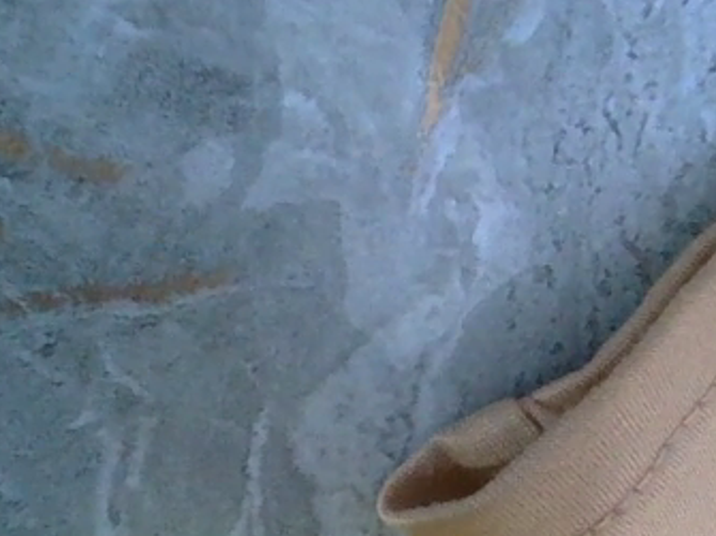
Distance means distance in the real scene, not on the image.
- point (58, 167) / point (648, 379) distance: 5.9 cm
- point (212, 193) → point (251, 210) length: 0.4 cm
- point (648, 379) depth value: 8.4 cm
